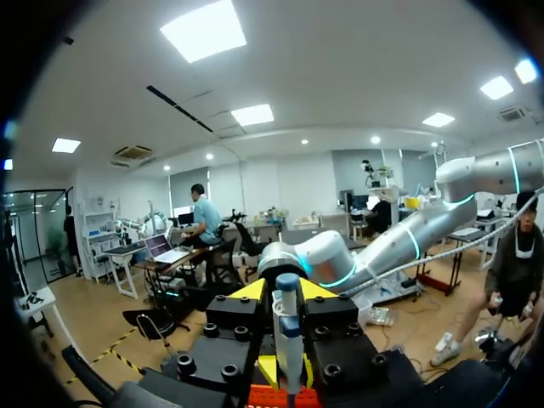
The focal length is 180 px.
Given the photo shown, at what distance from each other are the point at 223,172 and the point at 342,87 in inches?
161.78

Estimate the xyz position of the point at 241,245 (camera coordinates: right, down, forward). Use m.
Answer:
(-0.596, 0.504, 2.700)

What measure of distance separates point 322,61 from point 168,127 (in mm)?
2451

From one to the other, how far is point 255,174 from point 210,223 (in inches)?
122.45

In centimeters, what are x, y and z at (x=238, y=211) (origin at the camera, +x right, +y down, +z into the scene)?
(-121.6, -3.4, 510.4)

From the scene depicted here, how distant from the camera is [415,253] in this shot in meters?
0.31

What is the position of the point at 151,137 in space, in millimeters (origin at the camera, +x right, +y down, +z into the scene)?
(-2301, -1343, 2407)

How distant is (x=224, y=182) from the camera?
5113 millimetres

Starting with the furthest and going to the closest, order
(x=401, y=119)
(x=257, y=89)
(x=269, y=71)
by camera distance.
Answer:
(x=401, y=119)
(x=257, y=89)
(x=269, y=71)

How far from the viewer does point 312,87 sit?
1929 mm

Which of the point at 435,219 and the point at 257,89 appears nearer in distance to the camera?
the point at 435,219

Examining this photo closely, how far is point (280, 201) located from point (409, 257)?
4726mm

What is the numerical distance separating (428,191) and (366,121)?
2.90 meters

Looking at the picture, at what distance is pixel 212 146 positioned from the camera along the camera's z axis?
3469 millimetres

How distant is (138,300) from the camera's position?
1.82 metres

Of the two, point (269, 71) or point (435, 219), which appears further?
point (269, 71)

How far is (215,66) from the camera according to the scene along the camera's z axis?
4.221 feet

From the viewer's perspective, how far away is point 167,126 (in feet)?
7.39

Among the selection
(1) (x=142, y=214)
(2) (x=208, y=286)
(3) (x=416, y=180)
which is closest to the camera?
(2) (x=208, y=286)

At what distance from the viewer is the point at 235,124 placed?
2864mm

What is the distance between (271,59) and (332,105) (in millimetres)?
1450

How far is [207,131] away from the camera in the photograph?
9.472 feet
